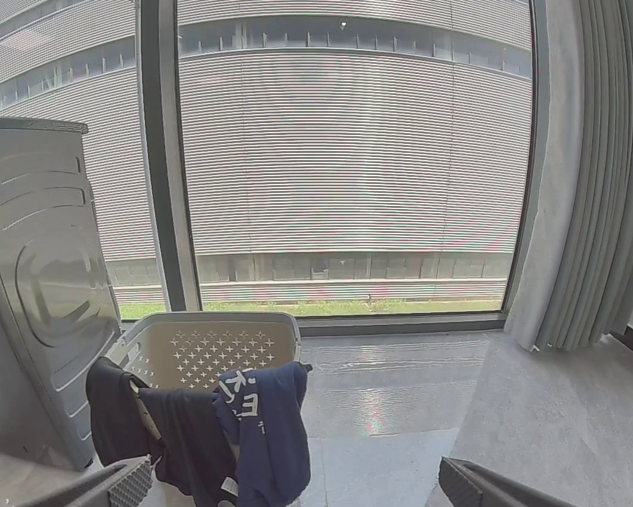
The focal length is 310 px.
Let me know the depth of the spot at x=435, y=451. 688 mm
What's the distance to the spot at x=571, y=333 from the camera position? 1068 mm
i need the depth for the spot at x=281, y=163 1158 mm
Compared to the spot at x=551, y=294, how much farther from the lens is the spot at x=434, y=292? 309 mm
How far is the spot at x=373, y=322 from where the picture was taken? 1305 mm
